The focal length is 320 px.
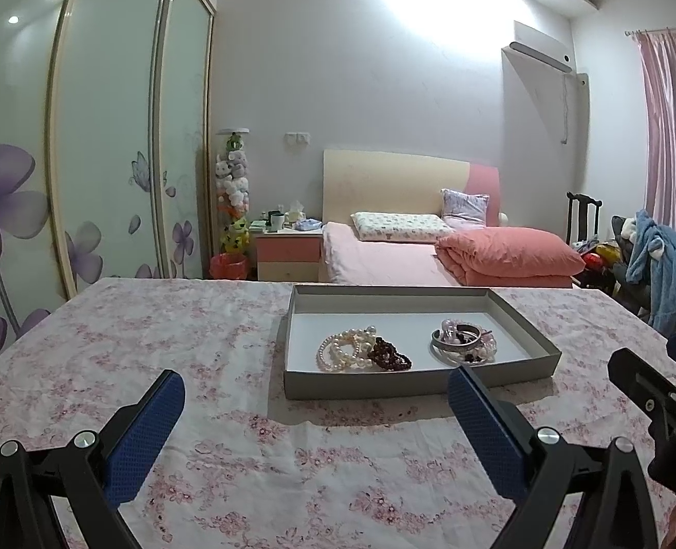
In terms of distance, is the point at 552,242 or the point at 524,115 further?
the point at 524,115

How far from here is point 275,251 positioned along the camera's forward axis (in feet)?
7.033

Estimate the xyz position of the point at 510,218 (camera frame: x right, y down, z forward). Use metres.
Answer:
(1.583, -0.518, 2.571)

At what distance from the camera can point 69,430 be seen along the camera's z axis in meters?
0.189

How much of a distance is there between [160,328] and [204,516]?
292 mm

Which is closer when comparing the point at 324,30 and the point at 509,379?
the point at 509,379

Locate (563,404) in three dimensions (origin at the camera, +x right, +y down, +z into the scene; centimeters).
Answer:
(25.9, 14.4, 27.1)

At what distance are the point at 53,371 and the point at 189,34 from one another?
7.097ft

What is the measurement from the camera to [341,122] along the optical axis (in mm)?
2213

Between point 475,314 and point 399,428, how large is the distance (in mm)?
286

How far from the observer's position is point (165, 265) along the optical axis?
1.563 m

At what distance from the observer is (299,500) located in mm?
184

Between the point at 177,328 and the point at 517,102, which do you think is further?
the point at 517,102

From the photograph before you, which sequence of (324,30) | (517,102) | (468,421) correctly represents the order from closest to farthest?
1. (468,421)
2. (324,30)
3. (517,102)

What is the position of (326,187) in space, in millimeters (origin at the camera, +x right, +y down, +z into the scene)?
(-81, -649, 2300)

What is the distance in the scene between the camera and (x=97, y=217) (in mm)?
946

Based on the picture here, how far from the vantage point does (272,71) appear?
2.019m

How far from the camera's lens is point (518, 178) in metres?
2.463

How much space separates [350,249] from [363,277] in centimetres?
40.1

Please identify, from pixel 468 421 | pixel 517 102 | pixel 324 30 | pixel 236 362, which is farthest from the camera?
pixel 517 102

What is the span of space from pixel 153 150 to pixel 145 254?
0.539 meters

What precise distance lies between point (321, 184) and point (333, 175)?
12.4 centimetres

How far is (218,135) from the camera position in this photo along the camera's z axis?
207.9 cm
